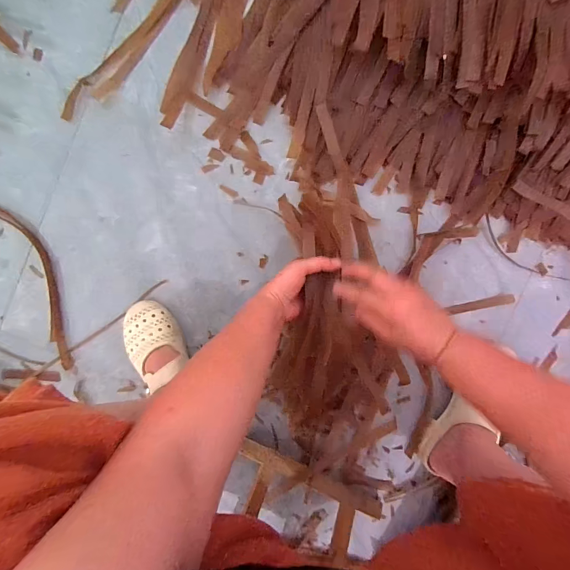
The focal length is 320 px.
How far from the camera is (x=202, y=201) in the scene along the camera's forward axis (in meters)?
0.54

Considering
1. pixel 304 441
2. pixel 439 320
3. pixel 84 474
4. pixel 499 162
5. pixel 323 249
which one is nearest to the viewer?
pixel 84 474

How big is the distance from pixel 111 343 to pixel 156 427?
0.36 metres

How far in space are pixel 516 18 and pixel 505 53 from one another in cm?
5.9

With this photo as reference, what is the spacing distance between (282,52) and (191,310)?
0.43 meters

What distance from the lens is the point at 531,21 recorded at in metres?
0.40

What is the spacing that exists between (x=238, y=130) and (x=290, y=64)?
12.8 cm

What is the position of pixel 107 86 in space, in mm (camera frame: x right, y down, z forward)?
(-288, -323, 518)

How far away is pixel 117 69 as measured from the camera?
1.691 feet

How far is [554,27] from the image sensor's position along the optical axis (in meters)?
0.40

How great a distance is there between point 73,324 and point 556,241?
0.83 m

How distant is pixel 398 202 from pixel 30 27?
0.65 metres

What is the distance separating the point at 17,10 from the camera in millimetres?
495

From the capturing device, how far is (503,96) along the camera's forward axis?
1.528 ft

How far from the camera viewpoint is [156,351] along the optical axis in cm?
52.6

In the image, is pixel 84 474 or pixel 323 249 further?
pixel 323 249

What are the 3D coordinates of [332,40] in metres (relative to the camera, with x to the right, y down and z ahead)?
(0.070, -0.362, 0.456)

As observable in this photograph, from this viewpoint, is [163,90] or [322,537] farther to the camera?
[322,537]

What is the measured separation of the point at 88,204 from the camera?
1.777 feet

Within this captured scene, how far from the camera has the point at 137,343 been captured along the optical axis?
0.53 meters

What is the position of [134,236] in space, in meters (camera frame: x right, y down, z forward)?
(-0.251, -0.083, 0.544)

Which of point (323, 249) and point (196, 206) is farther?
point (196, 206)

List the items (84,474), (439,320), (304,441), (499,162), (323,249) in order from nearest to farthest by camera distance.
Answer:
(84,474) → (439,320) → (323,249) → (499,162) → (304,441)
